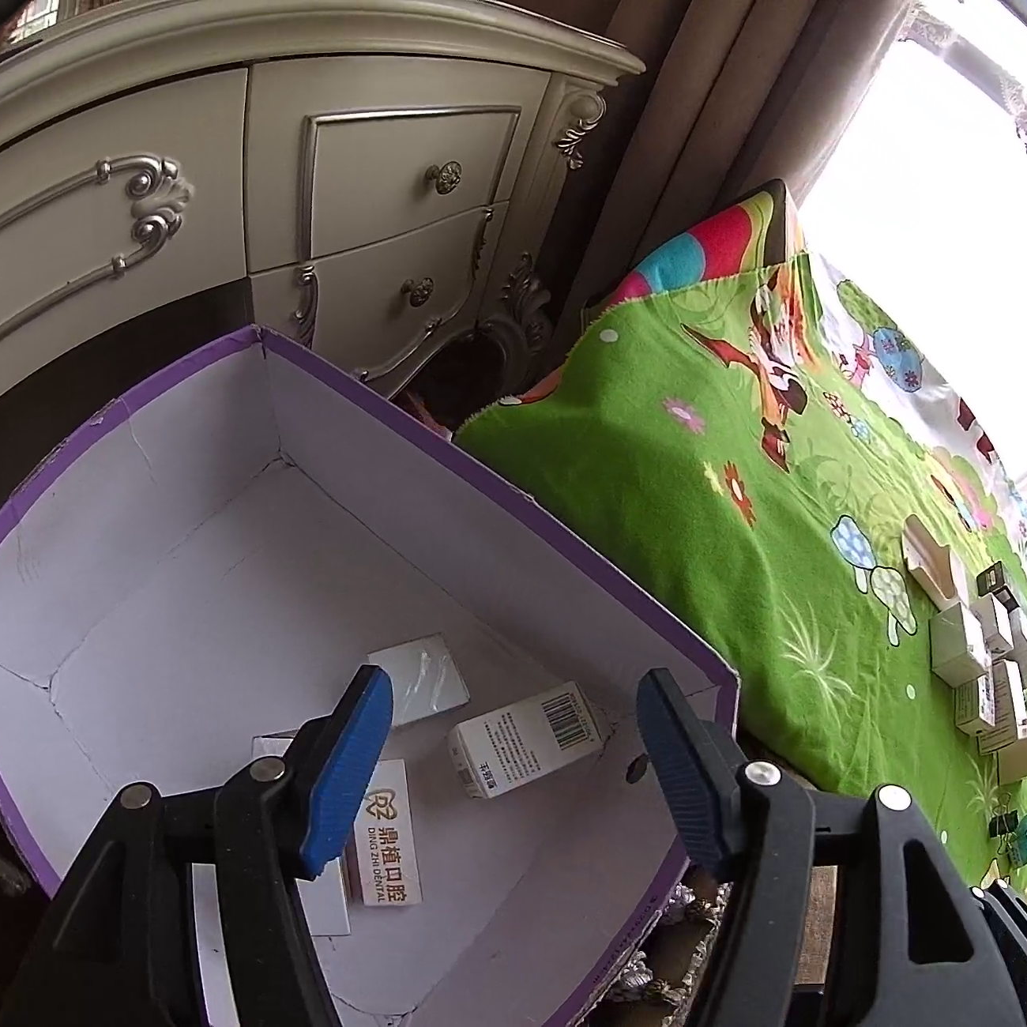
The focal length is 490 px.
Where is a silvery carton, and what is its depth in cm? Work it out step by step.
Location: (418, 675)
Opposite edges: (406, 642), (432, 716)
Apparent size = sqrt((432 - 406)^2 + (716 - 642)^2) = 78 px
Actual size ≈ 3.9 cm
Distance from the camera = focal length * actual size / apparent size = 490 * 3.9 / 78 = 24.5 cm
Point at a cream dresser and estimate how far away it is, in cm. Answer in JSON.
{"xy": [204, 197], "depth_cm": 18.1}
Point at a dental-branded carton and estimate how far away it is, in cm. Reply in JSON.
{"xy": [385, 846], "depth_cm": 20.1}
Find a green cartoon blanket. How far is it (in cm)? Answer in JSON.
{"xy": [679, 473], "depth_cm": 20.5}
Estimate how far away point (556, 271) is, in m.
0.513
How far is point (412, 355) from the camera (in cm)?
45.1
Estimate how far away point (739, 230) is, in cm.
27.5
